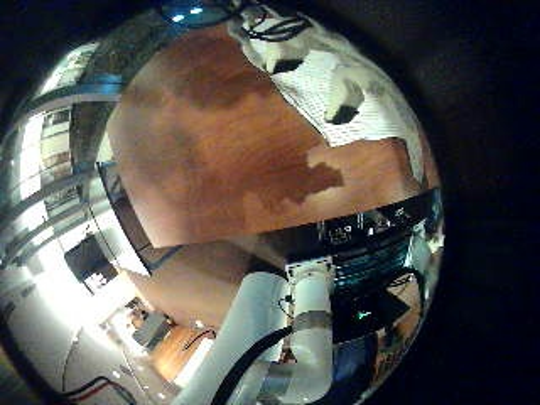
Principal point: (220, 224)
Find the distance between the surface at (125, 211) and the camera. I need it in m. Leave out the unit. 1.987
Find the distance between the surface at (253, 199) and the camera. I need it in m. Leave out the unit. 0.235
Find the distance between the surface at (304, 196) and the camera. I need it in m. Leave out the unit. 0.191
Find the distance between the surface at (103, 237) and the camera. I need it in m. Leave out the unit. 1.001
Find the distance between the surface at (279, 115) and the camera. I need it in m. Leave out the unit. 0.151
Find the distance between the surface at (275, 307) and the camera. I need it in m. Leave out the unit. 0.773
